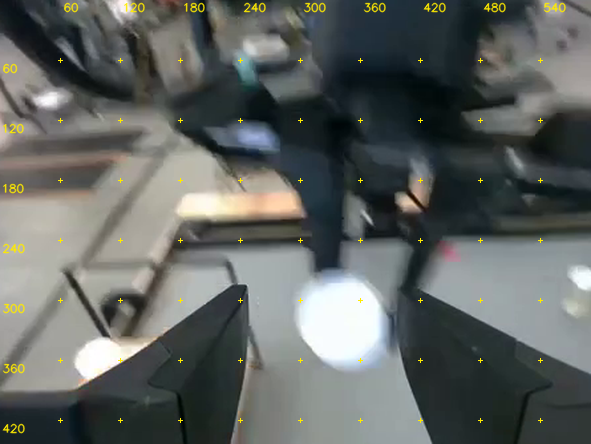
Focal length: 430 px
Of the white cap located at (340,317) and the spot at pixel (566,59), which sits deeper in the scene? The spot at pixel (566,59)
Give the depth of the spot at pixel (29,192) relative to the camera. 111.7 inches
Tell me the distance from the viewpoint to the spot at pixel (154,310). 25.6 inches
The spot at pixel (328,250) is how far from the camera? 7.1 inches
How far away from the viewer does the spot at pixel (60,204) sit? 104.4 inches
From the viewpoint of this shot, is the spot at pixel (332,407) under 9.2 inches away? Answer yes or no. No
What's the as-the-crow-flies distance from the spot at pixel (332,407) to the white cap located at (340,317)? 15.9 inches
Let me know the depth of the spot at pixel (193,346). 2.8 inches
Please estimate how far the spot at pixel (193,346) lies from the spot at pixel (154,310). 24.5 inches
